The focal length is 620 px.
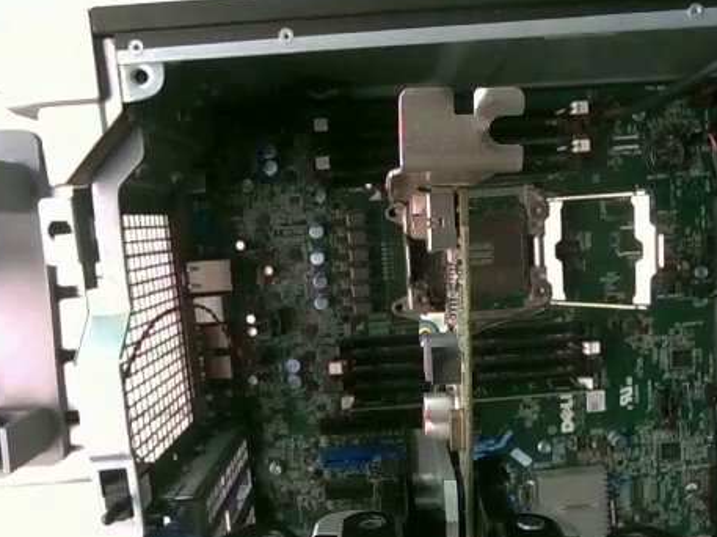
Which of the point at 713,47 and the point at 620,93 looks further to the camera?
the point at 620,93

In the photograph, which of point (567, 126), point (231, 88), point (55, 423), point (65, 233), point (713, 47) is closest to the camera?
point (65, 233)

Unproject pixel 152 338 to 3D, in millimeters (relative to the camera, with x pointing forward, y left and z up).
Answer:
(294, 95, -33)

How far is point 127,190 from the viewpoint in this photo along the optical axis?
0.254 metres

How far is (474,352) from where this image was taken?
361 mm

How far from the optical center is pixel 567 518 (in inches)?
14.38

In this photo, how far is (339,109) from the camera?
1.133 ft

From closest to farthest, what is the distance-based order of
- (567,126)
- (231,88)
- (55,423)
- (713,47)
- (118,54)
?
(118,54) < (713,47) < (231,88) < (567,126) < (55,423)

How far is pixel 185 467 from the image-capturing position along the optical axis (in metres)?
0.302

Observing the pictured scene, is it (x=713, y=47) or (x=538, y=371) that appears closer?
(x=713, y=47)

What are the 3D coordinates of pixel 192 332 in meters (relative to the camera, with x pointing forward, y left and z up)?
(0.344, 0.090, -0.035)

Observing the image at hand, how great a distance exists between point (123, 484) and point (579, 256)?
266 mm

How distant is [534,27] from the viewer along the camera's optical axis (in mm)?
206

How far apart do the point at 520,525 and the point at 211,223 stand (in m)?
0.291

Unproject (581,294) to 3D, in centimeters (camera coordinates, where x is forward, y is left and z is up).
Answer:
(35.8, -13.2, -1.5)

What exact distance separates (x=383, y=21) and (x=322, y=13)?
2.0 cm

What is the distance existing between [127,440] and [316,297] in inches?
6.12

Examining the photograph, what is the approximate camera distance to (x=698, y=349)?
1.179 feet

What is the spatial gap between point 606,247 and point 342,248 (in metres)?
0.155

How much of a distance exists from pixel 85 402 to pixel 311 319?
0.531 feet

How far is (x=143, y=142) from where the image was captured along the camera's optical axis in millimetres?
230

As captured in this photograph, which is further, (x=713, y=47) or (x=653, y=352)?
(x=653, y=352)

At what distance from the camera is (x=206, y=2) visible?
0.209 m
